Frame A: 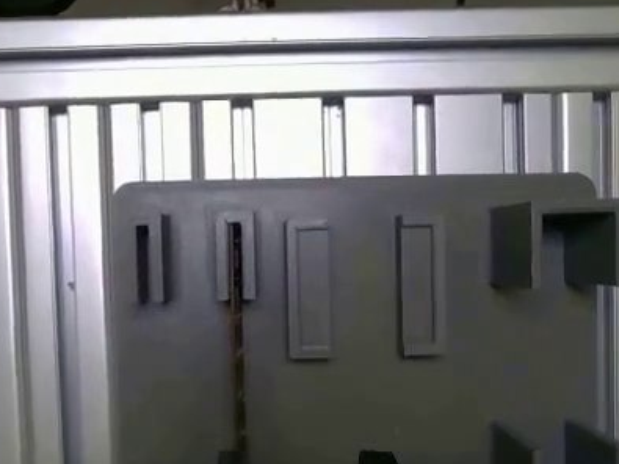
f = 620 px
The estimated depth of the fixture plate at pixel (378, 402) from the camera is 0.263 m.
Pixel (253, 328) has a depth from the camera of 0.258 m.
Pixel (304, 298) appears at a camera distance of 0.255 m.
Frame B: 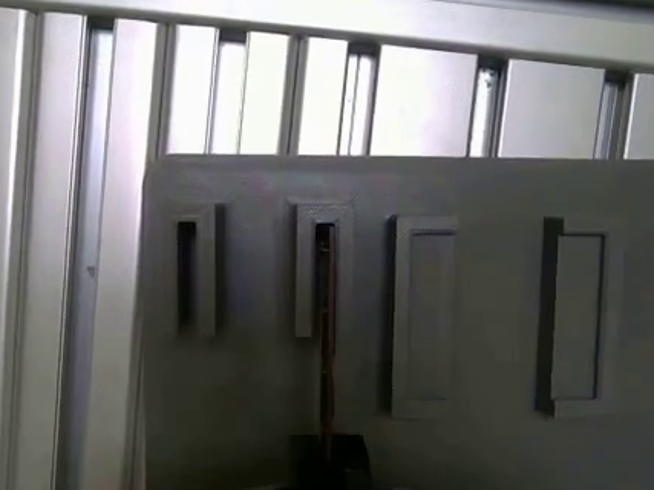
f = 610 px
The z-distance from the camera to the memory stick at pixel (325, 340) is 0.167 m.
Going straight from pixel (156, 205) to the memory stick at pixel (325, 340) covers 0.062 m.
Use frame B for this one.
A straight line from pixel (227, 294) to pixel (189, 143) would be 0.047 m long.
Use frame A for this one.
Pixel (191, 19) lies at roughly 0.269 m from the camera.
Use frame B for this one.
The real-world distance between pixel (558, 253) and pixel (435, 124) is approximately 0.052 m.
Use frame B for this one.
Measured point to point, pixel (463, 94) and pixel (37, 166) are 0.131 m apart.
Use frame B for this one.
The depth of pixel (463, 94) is 0.189 m.
